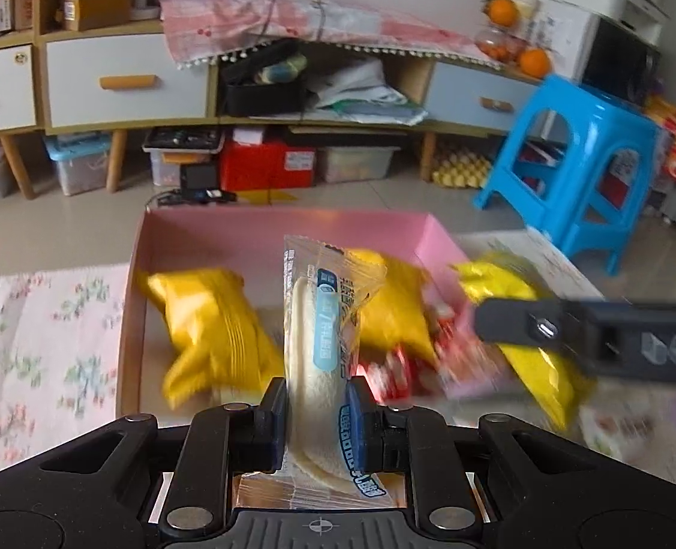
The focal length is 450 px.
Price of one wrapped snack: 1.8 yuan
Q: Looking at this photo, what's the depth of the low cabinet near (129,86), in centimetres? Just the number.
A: 81.1
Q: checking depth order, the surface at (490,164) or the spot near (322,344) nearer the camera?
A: spot near (322,344)
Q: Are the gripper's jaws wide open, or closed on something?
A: Closed on something
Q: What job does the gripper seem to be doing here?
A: It seems to be moving packaged snacks into or out of a pink box.
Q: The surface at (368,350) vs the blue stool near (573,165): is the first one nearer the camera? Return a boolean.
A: True
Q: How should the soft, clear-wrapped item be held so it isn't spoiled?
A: Gently, without squashing it
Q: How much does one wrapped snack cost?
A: 1.8 yuan
